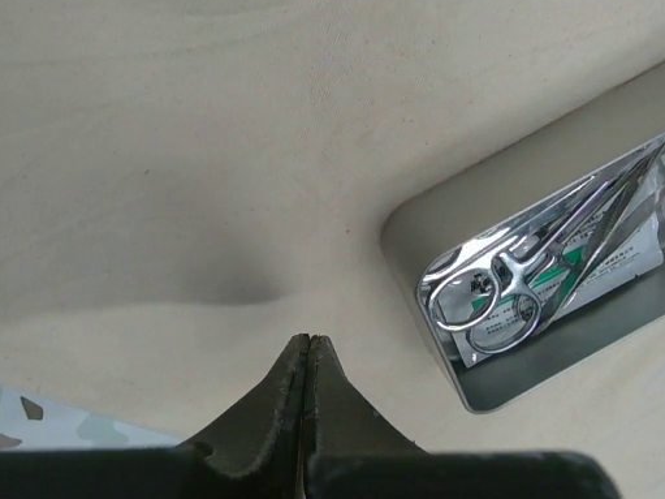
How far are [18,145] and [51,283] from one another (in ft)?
0.137

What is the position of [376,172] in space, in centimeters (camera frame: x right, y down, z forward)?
(1.4, -2.3, 15.5)

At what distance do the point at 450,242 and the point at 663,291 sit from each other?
118 millimetres

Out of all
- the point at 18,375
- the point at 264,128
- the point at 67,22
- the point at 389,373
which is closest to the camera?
the point at 67,22

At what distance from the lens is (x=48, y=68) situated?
0.115 meters

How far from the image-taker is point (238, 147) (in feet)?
0.454

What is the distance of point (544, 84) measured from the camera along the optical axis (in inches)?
6.07

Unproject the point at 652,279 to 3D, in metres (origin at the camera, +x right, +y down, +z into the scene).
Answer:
(0.134, 0.012, 0.207)

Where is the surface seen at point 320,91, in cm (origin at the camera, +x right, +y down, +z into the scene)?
(-0.3, -4.2, 13.6)

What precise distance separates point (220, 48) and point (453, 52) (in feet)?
0.208

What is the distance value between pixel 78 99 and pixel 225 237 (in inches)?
2.11

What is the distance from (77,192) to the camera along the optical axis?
13.3 centimetres

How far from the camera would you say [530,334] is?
19.8cm

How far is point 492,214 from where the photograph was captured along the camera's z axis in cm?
14.8

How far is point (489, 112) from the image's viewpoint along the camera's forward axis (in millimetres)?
154

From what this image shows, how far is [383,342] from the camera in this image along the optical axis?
19.9cm

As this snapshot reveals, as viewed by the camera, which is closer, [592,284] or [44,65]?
[44,65]

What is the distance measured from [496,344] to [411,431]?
0.074 metres

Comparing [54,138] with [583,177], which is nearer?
[54,138]

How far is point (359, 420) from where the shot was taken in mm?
85

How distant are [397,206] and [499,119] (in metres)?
0.041

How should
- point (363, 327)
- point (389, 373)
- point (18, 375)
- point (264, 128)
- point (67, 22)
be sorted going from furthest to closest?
point (389, 373) > point (363, 327) > point (18, 375) > point (264, 128) > point (67, 22)

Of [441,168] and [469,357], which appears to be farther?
[469,357]
